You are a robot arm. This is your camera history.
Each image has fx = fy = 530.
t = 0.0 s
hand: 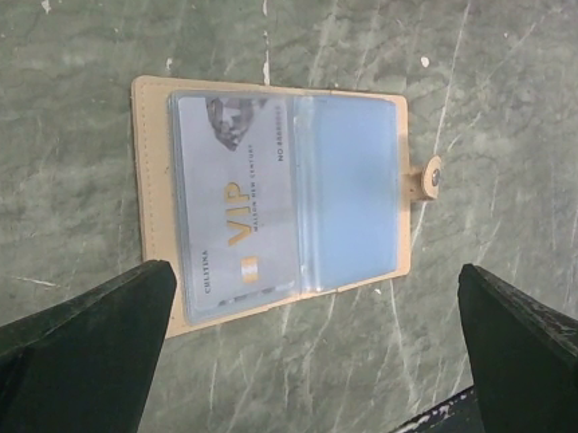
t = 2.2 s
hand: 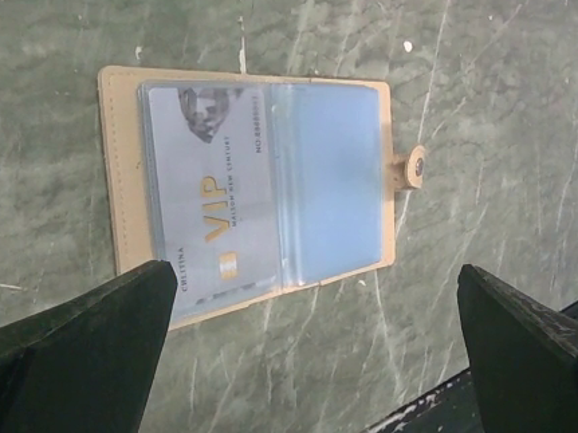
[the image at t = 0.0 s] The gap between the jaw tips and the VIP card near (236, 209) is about 9.9 cm.
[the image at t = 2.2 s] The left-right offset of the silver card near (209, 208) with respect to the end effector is 5.6 cm left.
